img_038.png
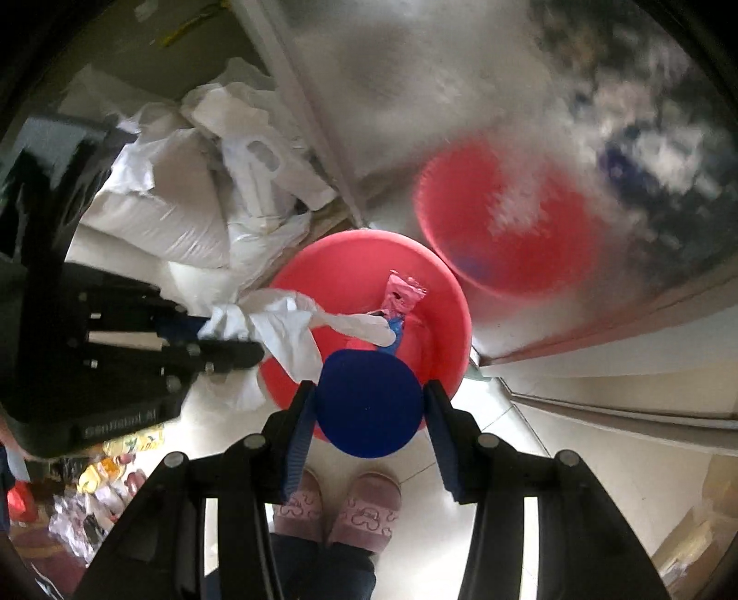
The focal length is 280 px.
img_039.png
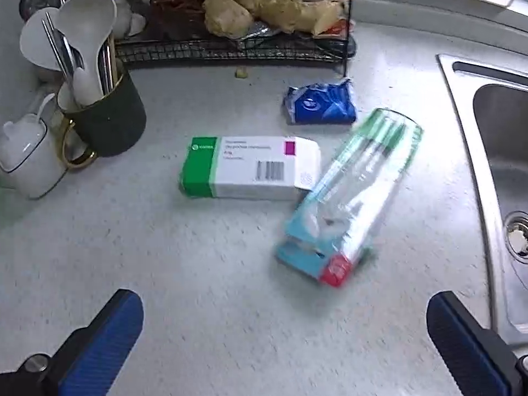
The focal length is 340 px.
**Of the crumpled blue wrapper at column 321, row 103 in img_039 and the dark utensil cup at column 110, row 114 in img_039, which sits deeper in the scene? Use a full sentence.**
Between the crumpled blue wrapper at column 321, row 103 in img_039 and the dark utensil cup at column 110, row 114 in img_039, the one lying at greater depth is the crumpled blue wrapper.

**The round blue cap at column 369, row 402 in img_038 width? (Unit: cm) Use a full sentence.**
A gripper closing on the round blue cap at column 369, row 402 in img_038 needs an opening of about 4.1 cm.

